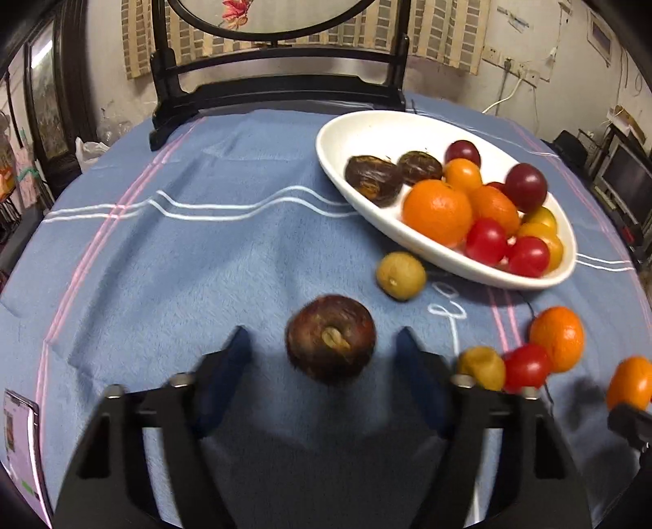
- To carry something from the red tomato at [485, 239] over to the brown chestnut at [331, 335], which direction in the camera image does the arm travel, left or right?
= left
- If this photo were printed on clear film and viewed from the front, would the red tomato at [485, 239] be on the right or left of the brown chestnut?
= right
